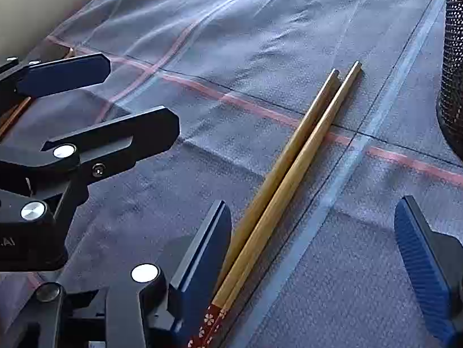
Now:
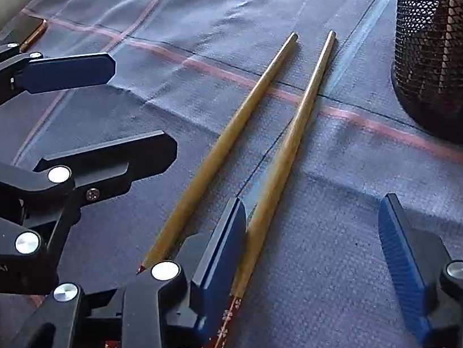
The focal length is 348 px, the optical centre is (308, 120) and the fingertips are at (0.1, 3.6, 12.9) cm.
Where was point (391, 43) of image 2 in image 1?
[435, 80]
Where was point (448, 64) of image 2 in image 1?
out of view
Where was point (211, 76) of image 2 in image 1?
[251, 114]
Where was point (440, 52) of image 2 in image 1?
out of view
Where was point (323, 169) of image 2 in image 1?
[373, 214]
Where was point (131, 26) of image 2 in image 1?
[163, 59]
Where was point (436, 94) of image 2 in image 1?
out of view
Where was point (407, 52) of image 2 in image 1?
[455, 92]
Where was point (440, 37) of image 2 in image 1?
out of view
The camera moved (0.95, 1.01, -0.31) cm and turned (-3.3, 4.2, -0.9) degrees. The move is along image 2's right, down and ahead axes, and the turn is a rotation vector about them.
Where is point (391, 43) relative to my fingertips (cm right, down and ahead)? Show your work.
Match in image 1: (435, 80)
Lens distortion: too large to triangulate
Depth ≈ 18.3 cm
Right of the camera ≈ 4.6 cm
Down from the camera ≈ -4.2 cm
Offset = (right, down, depth) − fingertips = (4.6, -4.2, 18.3) − (0.1, 3.6, 12.9) = (4.5, -7.8, 5.4) cm
Between the fingers? no
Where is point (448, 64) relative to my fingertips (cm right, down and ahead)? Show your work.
Match in image 1: out of view, so can't triangulate
Depth ≈ 11.8 cm
Right of the camera ≈ 5.1 cm
Down from the camera ≈ -2.0 cm
Offset = (right, down, depth) − fingertips = (5.1, -2.0, 11.8) − (0.1, 3.6, 12.9) = (5.0, -5.6, -1.1) cm
Between the fingers? no
